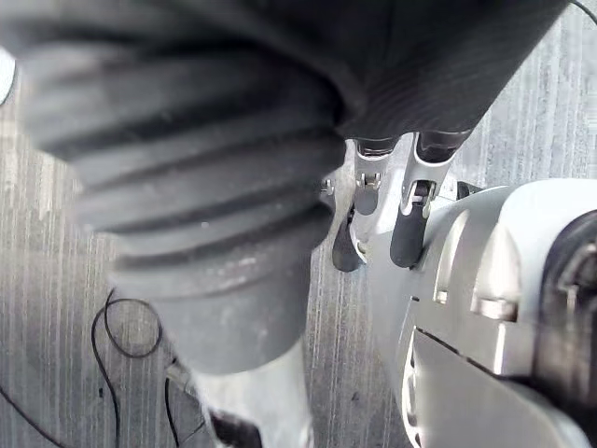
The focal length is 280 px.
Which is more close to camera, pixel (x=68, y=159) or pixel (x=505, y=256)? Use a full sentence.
Looking at pixel (x=68, y=159) and pixel (x=505, y=256), the camera sits closer to pixel (x=68, y=159).
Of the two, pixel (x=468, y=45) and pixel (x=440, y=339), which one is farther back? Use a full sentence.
Of pixel (x=468, y=45) and pixel (x=440, y=339), the one farther from the camera is pixel (x=440, y=339).
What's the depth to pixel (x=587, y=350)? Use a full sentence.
Relative to the camera, pixel (x=587, y=350) sits at a depth of 8.1 cm.
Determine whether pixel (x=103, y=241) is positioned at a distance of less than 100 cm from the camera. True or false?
true
